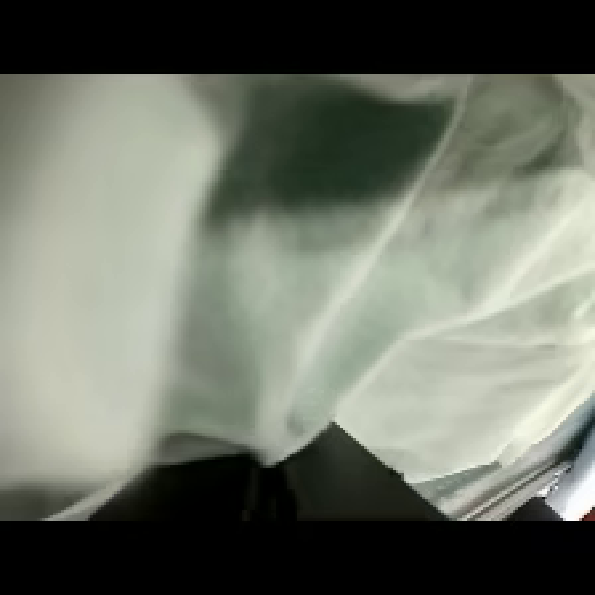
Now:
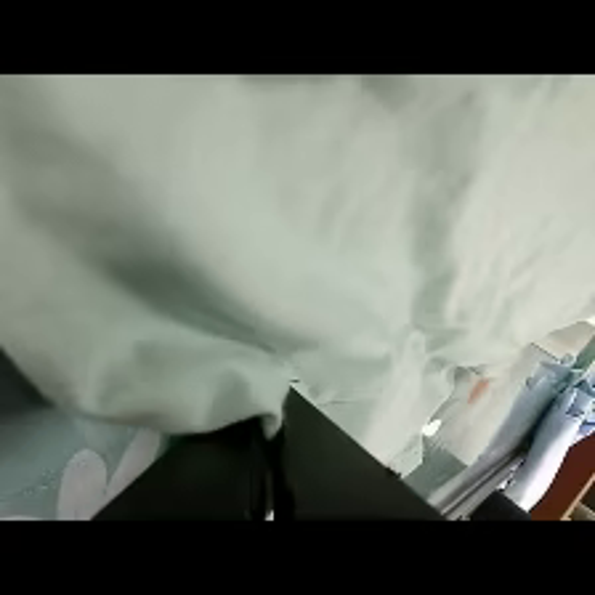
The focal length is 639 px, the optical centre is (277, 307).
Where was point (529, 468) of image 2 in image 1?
[577, 475]
